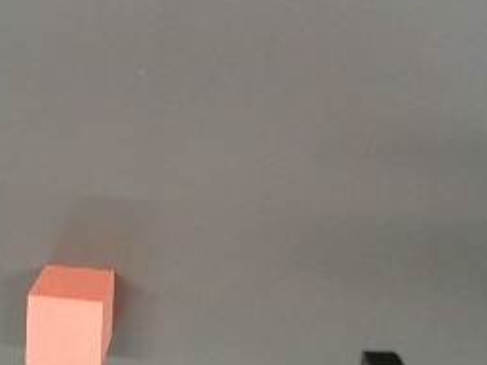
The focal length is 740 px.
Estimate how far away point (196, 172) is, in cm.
60.9
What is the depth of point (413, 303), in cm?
62.7
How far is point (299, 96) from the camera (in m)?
0.592
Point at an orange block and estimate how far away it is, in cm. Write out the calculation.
Pixel: (71, 316)
Endpoints: (28, 316), (113, 321)
Size in pixels = √((113 - 28)² + (321 - 316)²) = 85 px
Physical size ≈ 6.7 cm
Distance from the camera = focal length × physical size / size in pixels = 740 × 6.7 / 85 = 58.3 cm
